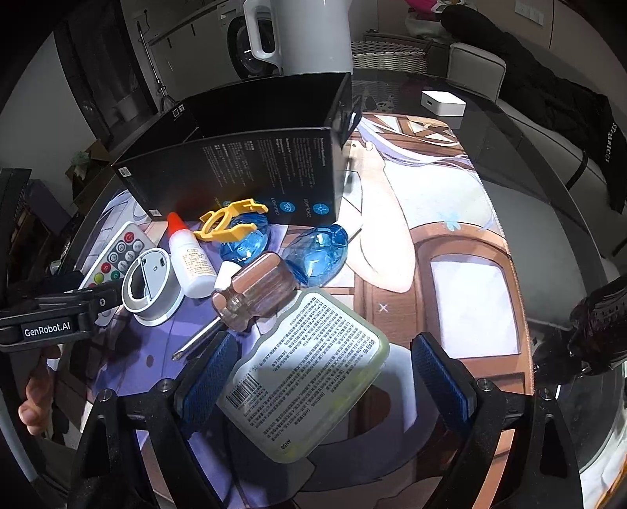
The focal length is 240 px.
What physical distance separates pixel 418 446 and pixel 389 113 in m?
0.330

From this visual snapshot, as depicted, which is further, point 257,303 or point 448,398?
point 257,303

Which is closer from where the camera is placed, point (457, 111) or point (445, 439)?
point (445, 439)

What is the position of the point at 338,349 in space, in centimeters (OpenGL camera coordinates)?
(1.1, -4.2, -10.0)

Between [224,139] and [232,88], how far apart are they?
12.5 cm

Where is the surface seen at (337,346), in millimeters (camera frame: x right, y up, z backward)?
(11, -41, -101)

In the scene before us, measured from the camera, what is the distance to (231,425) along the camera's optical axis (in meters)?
0.098

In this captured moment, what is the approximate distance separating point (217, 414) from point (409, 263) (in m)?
0.143

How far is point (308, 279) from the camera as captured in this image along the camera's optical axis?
13.0 centimetres

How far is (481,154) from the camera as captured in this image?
0.204m

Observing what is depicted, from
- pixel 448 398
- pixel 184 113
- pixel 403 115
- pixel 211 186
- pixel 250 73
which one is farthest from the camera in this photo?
pixel 250 73

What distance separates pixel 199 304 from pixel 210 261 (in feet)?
0.104

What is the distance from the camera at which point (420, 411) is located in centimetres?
9.3

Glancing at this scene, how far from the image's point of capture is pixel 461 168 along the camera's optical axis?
18.7cm

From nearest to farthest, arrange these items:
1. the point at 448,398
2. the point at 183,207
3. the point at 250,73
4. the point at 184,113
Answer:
the point at 448,398
the point at 183,207
the point at 184,113
the point at 250,73

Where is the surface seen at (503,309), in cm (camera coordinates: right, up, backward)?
(11.9, -3.2, -11.3)

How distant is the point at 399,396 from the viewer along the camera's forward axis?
99 mm

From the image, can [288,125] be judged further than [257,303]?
Yes

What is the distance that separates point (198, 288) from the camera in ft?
0.429

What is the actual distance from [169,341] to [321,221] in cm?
12.7

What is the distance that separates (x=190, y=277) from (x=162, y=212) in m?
0.090

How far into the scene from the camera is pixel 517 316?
109 millimetres

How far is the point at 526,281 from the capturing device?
0.122 m
